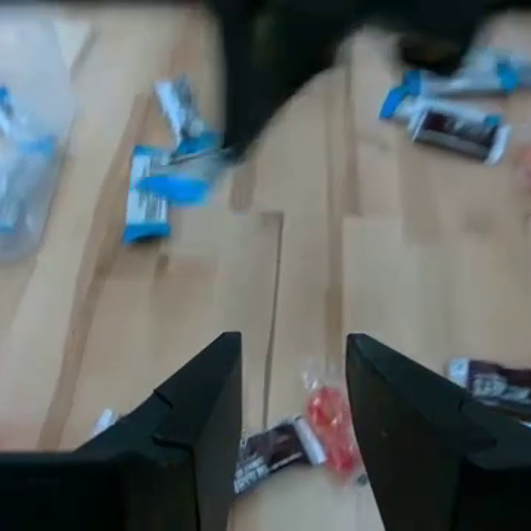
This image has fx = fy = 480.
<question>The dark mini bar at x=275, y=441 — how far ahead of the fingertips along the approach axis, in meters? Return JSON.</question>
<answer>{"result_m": 0.116}</answer>
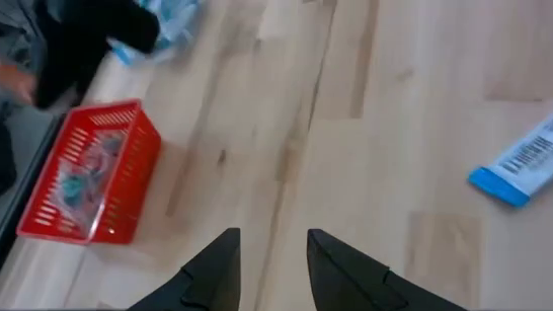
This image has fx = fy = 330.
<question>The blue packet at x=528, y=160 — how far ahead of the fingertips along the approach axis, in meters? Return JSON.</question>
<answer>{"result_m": 0.102}</answer>
